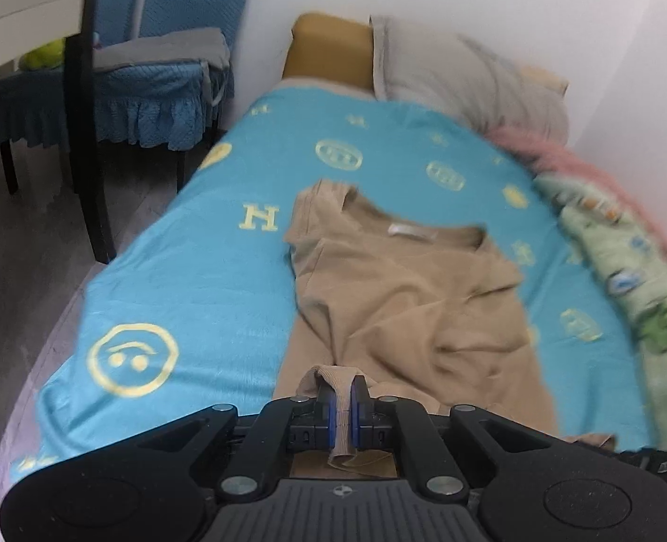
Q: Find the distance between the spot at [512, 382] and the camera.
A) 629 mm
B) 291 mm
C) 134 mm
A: B) 291 mm
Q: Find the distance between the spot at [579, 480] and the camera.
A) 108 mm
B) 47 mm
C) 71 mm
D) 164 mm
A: B) 47 mm
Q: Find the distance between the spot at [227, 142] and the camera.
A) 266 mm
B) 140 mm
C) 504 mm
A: C) 504 mm
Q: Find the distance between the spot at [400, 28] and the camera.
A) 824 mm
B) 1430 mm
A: A) 824 mm
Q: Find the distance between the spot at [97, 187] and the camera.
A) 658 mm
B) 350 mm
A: A) 658 mm
